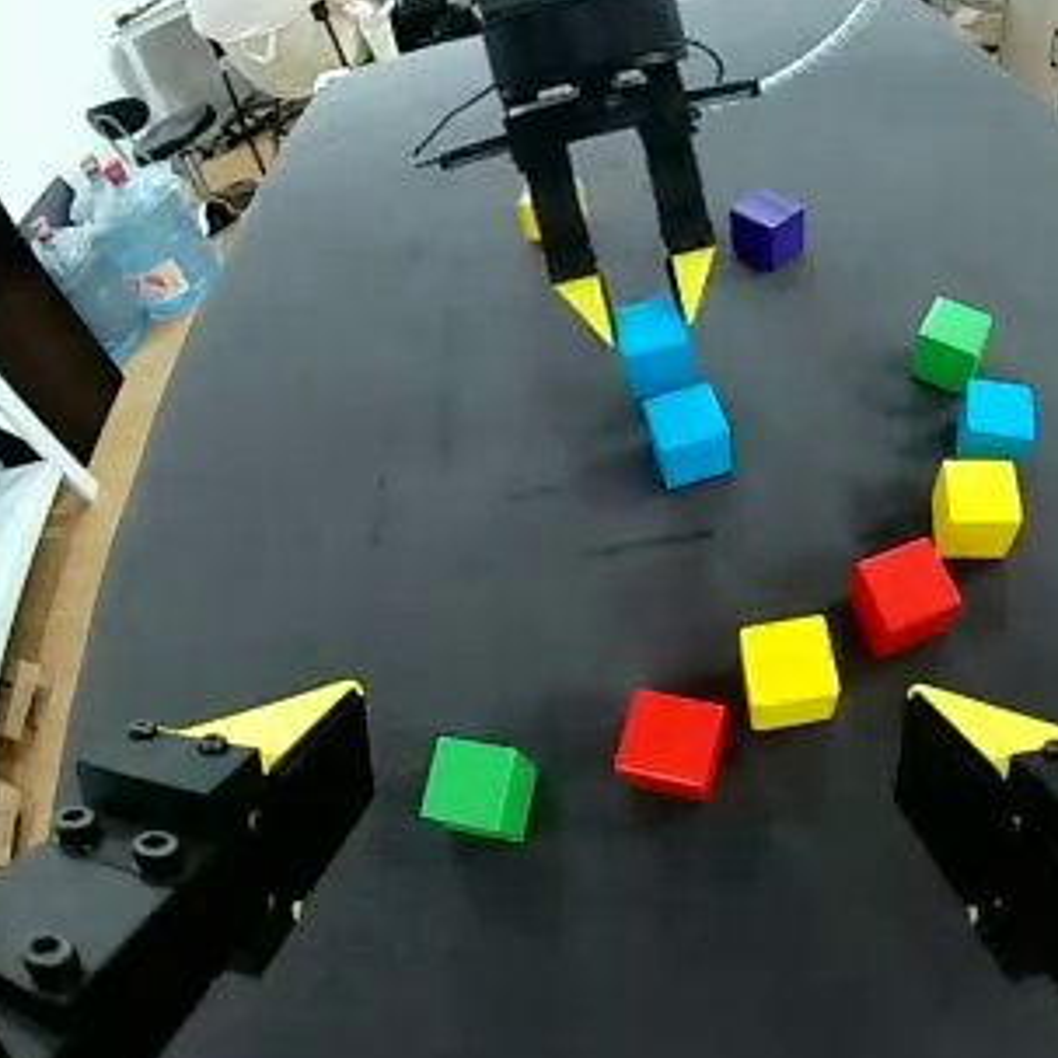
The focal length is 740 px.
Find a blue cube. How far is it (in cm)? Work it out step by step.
Pixel: (686, 420)
Opposite edges: (678, 393), (702, 480)
Span in the image = √((702 - 678)² + (480 - 393)²) = 90 px
Actual span ≈ 3.9 cm
Depth = focal length × actual span / span in the image = 740 × 3.9 / 90 = 32.1 cm
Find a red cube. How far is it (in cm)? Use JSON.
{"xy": [902, 588], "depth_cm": 24.7}
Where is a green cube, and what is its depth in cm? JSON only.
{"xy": [476, 780], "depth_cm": 22.4}
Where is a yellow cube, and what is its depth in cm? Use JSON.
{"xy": [787, 654], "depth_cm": 23.9}
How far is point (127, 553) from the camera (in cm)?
34.5
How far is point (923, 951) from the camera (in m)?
0.186
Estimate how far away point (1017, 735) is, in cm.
8.4
